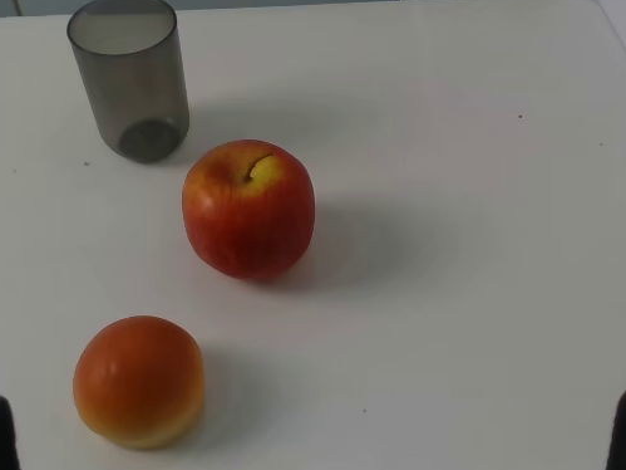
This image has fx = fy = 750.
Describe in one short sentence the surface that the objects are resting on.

The objects are on a plain white tabletop.

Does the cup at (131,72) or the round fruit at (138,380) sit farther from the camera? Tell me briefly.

That would be the cup.

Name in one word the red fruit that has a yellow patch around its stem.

Apple

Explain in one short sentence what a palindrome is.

A palindrome is a word or phrase that reads the same forwards and backwards.

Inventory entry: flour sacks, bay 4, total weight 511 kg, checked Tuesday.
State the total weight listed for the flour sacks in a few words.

511 kg

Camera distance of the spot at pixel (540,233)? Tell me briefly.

Approximately 0.484 meters.

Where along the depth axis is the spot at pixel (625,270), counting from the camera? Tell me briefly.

Around 0.465 meters.

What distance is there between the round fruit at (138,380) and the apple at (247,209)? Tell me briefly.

Looks like 0.107 meters.

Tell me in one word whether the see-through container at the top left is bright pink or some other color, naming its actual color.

Gray

